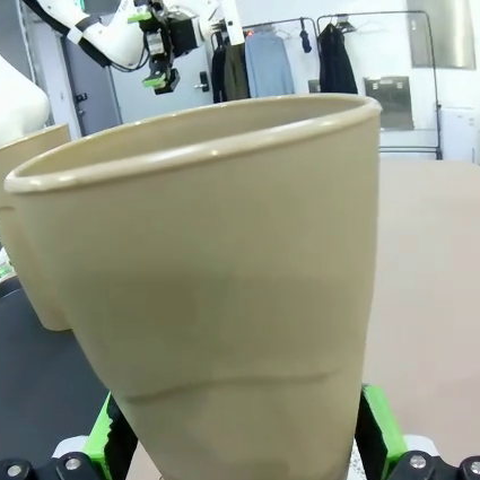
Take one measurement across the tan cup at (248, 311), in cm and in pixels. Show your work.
Physical span ≈ 6.2 cm
Opposite edges: (66, 311), (368, 311)
Apparent span = 368 - 66 = 302 px
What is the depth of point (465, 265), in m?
0.308
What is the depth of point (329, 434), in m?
0.098
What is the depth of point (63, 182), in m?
0.058
